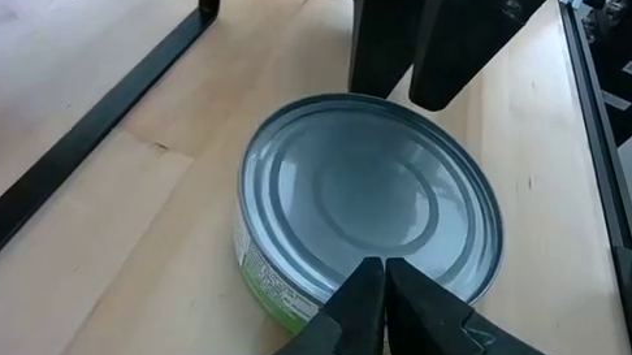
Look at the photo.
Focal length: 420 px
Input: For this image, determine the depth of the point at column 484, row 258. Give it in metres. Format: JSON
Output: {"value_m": 0.119}
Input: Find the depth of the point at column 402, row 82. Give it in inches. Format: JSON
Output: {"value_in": 8.8}
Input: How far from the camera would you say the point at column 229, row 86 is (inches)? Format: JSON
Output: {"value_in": 7.4}
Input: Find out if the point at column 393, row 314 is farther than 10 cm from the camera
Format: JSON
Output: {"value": false}
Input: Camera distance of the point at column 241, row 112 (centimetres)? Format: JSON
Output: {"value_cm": 18.0}
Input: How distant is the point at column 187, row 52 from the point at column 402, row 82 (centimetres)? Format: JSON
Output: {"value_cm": 10.7}
